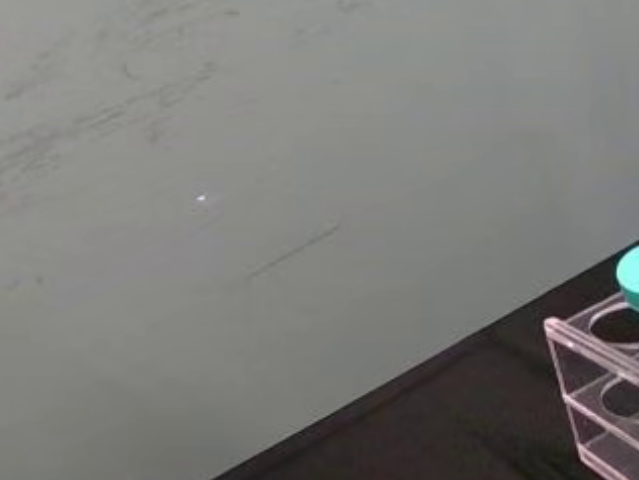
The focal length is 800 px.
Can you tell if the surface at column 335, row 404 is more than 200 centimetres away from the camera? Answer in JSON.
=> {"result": false}
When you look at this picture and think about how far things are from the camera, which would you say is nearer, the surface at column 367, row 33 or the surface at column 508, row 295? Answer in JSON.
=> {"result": "surface at column 367, row 33"}
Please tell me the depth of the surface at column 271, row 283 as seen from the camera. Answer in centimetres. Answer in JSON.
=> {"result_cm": 71.1}
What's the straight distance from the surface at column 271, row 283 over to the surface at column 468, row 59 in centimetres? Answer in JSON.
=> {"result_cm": 26.9}
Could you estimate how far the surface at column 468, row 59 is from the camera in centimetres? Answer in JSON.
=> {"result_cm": 74.2}
